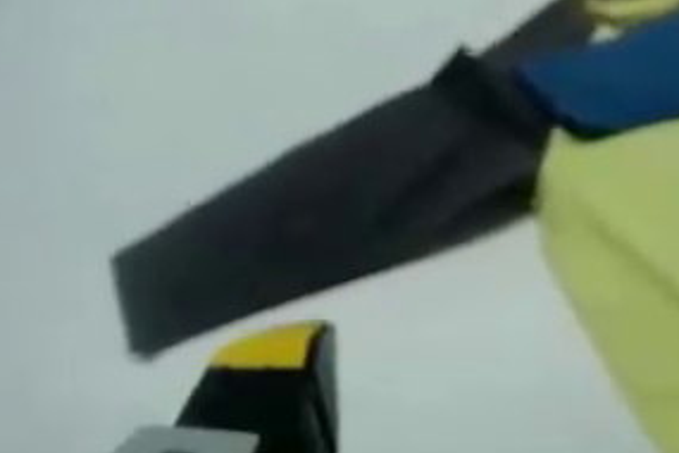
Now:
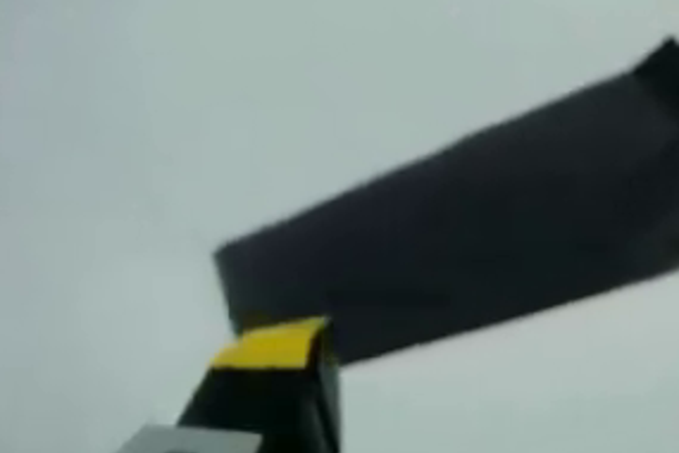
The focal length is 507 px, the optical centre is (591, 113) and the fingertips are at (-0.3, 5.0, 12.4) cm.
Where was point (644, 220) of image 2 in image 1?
[412, 215]
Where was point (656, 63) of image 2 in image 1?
[452, 71]
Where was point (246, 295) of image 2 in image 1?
[134, 299]
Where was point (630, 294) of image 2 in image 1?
[398, 278]
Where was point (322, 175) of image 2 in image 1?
[191, 188]
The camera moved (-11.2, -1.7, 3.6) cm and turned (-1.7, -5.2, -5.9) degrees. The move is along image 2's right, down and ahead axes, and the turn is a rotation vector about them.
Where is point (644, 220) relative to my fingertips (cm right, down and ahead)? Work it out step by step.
Match in image 1: (412, 215)
Lens distortion: small
Without the rotation = (412, 215) rotated by (1.7, 5.2, 5.9) degrees = (455, 181)
Shift in x = 455 − 644 = -189 px
Pixels from centre = 455 − 591 = -136 px
Depth = (focal length × move right − pixels from centre × move ahead) ÷ shift = (507 × (-11.2) − (-136) × 3.6) ÷ (-189) = (-5678.4 − (-489.6)) ÷ (-189) = -5188.8 ÷ (-189) = 27.5 cm
Right of the camera = (x − centre x) × depth ÷ focal length = (644 − 591) × 27.5 ÷ 507 = 2.9 cm
Down from the camera = (y − centre y) × depth ÷ focal length = (220 − 113) × 27.5 ÷ 507 = 5.8 cm
From the fingertips = (right, down, depth) − fingertips = (2.9, 5.8, 27.5) − (-0.3, 5.0, 12.4) = (3.2, 0.8, 15.1) cm
Between the fingers? no
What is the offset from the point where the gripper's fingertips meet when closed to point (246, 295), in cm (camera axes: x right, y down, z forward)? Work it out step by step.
Match in image 1: (134, 299)
Lens distortion: too large to triangulate
Estimated depth ≈ 21.0 cm
Right of the camera ≈ -18.3 cm
Down from the camera ≈ 9.7 cm
From the fingertips = (right, down, depth) − fingertips = (-18.3, 9.7, 21.0) − (-0.3, 5.0, 12.4) = (-18.0, 4.7, 8.6) cm
Between the fingers? no
